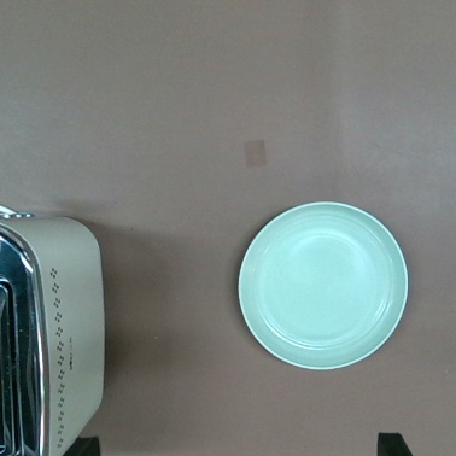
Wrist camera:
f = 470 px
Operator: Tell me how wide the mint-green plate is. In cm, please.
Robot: Somewhere near 19.8 cm.
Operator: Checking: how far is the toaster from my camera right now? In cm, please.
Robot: About 36.9 cm.
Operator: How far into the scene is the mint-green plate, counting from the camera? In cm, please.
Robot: I'd estimate 56.3 cm.
